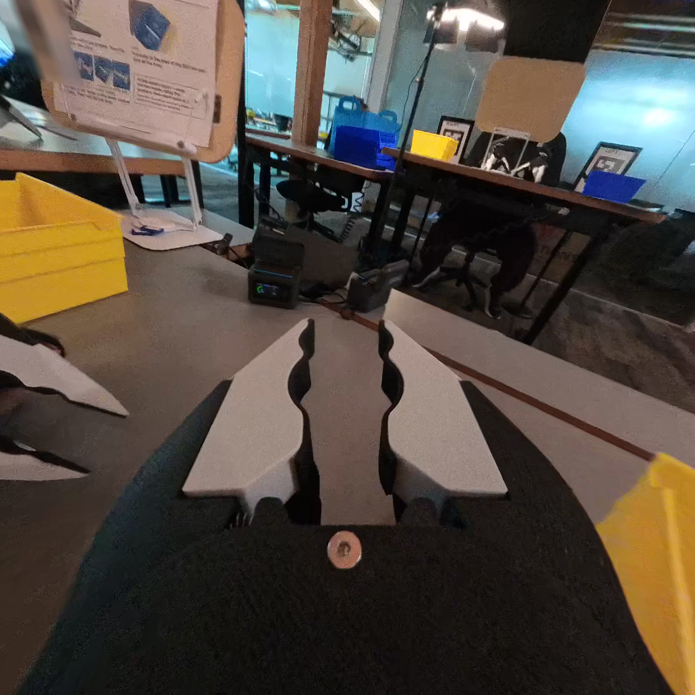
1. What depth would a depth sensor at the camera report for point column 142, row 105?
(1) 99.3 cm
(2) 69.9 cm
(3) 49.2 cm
(3)
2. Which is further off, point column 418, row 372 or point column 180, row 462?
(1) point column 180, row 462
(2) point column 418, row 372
(2)
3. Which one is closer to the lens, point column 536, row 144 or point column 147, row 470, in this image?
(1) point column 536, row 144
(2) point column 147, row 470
(2)
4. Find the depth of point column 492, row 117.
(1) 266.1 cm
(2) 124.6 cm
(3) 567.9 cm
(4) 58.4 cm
(2)
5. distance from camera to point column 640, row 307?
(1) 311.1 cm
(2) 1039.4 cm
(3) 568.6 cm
(1)
